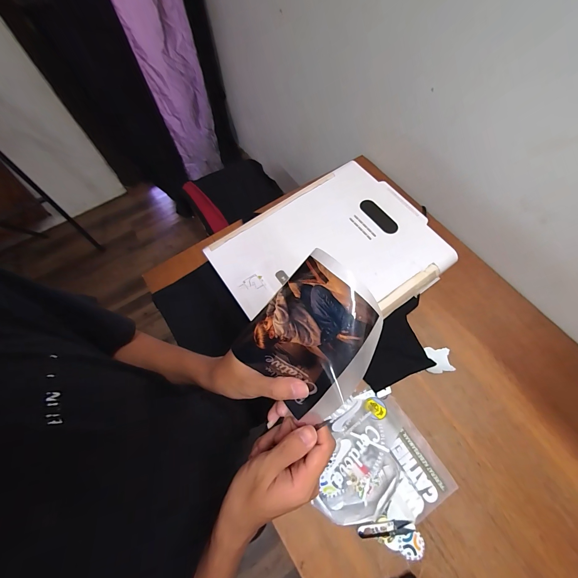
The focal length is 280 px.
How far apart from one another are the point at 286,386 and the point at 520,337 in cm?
82.0

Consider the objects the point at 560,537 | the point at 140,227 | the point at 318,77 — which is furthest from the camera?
the point at 140,227

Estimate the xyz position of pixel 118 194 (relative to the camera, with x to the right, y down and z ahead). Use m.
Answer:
(-1.172, -0.646, 1.900)

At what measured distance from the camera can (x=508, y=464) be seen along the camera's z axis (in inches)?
25.66

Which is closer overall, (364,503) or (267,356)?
(267,356)

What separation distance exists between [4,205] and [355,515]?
201.2cm

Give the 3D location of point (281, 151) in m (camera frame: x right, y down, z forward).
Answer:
(-0.048, -0.932, 1.875)

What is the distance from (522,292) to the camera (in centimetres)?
80.6

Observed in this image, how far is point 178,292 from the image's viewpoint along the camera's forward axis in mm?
816

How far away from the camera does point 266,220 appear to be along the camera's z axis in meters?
0.72

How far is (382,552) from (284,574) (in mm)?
895

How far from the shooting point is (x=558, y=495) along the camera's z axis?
623 mm

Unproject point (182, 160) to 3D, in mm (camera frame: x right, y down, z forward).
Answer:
(-741, -893, 1919)

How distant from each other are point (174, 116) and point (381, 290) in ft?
5.78

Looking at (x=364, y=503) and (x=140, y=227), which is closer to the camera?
(x=364, y=503)

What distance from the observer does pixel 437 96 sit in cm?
74.9

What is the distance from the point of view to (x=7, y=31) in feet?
3.67

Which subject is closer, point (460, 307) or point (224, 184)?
point (460, 307)

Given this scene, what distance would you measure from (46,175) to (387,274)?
6.365 feet

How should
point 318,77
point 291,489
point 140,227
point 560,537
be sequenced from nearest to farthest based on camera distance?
point 291,489, point 560,537, point 318,77, point 140,227

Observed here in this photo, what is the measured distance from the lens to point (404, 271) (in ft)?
2.15

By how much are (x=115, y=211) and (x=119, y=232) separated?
180mm

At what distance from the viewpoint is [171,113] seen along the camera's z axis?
1682 millimetres
